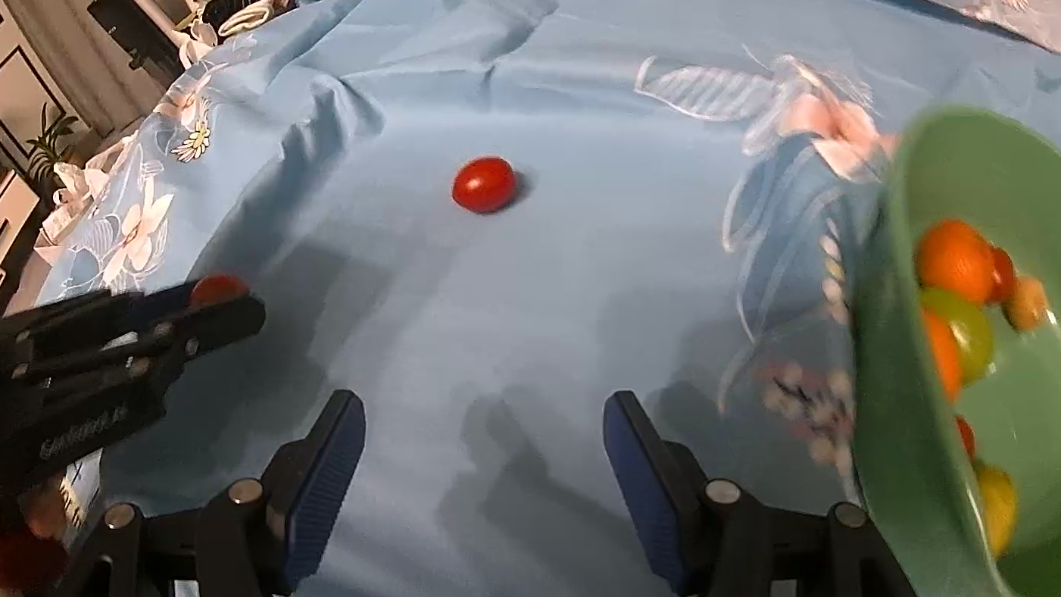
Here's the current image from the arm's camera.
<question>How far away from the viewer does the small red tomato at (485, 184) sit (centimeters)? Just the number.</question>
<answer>20.9</answer>
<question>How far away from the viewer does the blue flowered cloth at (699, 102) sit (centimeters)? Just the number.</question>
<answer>20.8</answer>
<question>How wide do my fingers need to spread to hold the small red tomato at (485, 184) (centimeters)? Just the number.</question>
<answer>2.9</answer>
